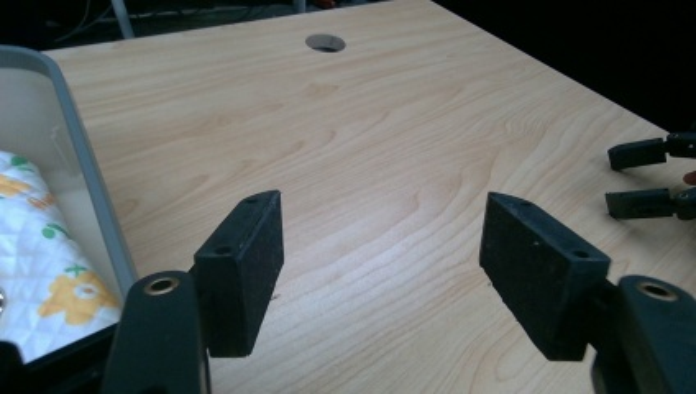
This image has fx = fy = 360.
Q1. How far away from the viewer does the surface at (381, 155) sit, in inches? Leave out the unit.
A1. 12.2

Q2. How far from the camera would you say the surface at (137, 288) is, in inches? Leave out the unit.
A2. 2.6

Q3. So how far away from us is the surface at (404, 217) in this picture, in inches? Leave out the unit.
A3. 10.5

